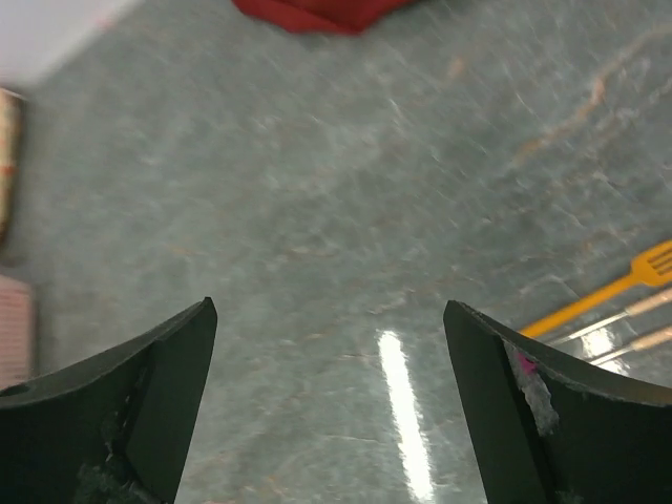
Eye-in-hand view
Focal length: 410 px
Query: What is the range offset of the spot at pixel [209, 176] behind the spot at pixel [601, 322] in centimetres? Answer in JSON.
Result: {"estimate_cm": 20.5}
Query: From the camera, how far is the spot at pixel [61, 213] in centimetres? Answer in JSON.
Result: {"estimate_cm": 63.6}
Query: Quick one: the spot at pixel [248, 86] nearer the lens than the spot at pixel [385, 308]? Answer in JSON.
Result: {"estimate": false}
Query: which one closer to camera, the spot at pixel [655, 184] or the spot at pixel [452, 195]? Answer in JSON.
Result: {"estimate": "spot at pixel [655, 184]"}
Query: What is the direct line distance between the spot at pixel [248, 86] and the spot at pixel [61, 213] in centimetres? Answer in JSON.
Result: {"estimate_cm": 38.7}
